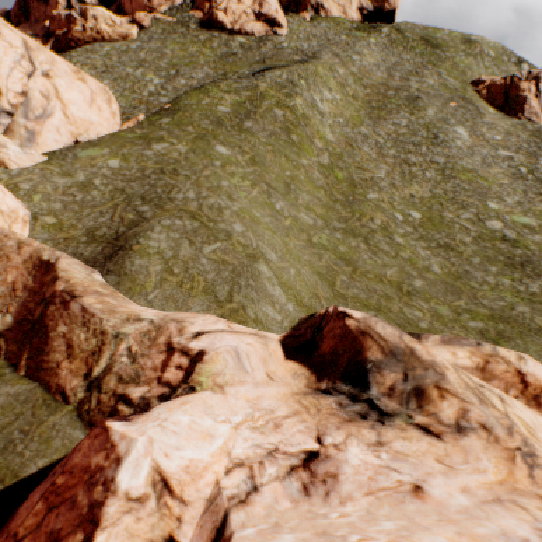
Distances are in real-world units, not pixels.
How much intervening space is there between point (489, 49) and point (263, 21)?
3692cm

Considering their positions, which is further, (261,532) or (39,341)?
(39,341)

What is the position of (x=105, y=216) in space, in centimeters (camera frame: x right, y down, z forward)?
(-835, -266, 2314)

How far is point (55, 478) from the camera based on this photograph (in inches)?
418

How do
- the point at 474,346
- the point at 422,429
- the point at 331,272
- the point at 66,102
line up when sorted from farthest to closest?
the point at 66,102 → the point at 331,272 → the point at 474,346 → the point at 422,429

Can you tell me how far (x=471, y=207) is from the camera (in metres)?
34.5

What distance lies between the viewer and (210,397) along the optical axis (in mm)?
13083

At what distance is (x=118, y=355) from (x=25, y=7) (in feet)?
281

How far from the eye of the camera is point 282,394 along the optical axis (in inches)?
584

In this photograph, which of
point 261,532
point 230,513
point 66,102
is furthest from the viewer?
point 66,102

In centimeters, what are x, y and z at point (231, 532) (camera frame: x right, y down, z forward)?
(-78, 528, 863)

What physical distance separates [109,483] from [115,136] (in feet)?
88.0

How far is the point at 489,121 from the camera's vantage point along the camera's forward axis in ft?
171

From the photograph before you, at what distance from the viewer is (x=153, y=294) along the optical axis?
18830 millimetres

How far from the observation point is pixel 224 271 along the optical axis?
20.6 m

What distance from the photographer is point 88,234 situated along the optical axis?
2202 centimetres

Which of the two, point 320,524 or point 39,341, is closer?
point 320,524

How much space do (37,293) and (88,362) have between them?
467cm

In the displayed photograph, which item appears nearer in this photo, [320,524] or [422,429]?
[320,524]

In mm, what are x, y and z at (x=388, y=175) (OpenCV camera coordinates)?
(9751, -7699, 37543)

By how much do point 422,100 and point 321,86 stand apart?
1414 cm

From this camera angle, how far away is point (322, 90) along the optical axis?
45.8m

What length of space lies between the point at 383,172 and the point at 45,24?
6141cm
